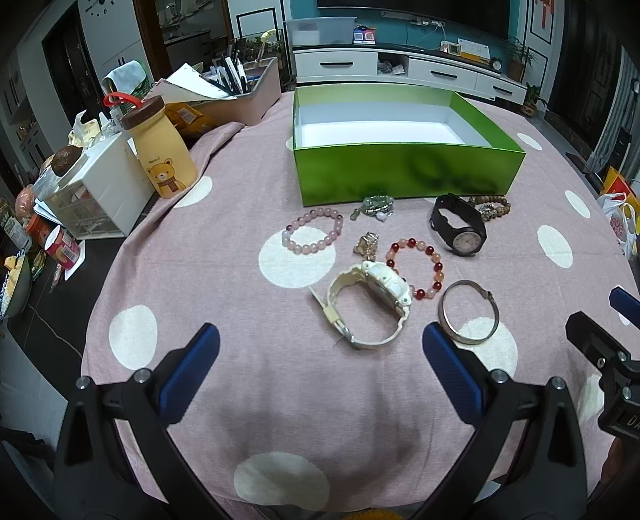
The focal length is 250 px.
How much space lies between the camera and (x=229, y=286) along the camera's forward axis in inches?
8.41

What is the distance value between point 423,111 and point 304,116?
0.685ft

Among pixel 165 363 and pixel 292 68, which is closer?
pixel 165 363

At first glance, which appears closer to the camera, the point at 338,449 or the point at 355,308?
the point at 338,449

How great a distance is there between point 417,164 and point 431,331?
17.9cm

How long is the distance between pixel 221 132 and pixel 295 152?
0.782 feet

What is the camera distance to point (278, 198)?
0.904ft

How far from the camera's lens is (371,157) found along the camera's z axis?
0.21m

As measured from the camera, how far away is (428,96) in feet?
1.07

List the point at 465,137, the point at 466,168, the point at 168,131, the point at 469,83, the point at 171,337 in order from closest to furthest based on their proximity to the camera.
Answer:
the point at 171,337, the point at 466,168, the point at 168,131, the point at 465,137, the point at 469,83

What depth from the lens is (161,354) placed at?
175mm

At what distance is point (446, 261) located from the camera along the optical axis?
0.21m

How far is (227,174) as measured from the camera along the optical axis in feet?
1.03

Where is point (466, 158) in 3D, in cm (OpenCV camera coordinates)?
(15.5, -10.1, 21.2)

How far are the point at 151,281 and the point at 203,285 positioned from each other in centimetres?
7.2

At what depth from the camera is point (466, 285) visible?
0.643ft

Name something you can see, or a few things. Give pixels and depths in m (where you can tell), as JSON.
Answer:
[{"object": "silver bangle", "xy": [469, 312]}, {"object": "yellow bear bottle", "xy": [160, 150], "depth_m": 0.245}, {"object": "pink bead bracelet", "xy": [314, 234]}, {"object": "brown bead bracelet", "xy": [490, 206]}, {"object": "cream watch", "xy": [370, 304], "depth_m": 0.195}, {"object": "green trinket", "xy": [374, 206], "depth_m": 0.246}]

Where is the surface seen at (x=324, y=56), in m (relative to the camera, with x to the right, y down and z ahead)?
(0.031, -1.398, 1.328)
